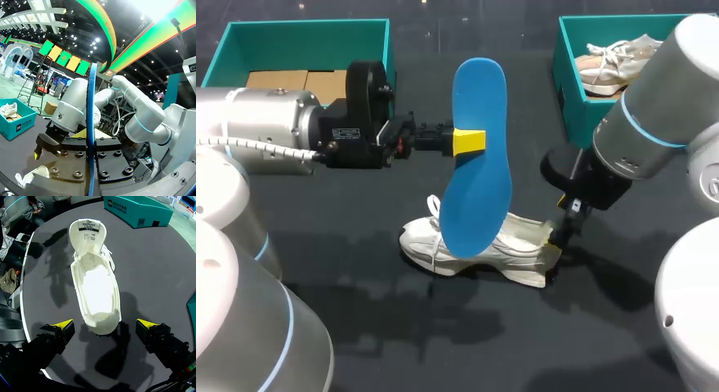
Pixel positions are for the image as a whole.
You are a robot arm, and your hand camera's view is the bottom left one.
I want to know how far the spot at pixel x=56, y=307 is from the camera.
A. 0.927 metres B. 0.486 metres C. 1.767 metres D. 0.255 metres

D

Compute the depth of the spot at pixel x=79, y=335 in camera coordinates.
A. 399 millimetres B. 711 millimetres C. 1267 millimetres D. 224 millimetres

D

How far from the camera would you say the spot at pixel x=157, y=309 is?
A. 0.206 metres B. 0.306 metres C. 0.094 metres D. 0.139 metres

A

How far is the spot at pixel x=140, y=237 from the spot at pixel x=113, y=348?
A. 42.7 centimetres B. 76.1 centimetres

A

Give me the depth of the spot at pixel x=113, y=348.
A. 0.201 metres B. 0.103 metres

A

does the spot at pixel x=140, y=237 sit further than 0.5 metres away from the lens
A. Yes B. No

B

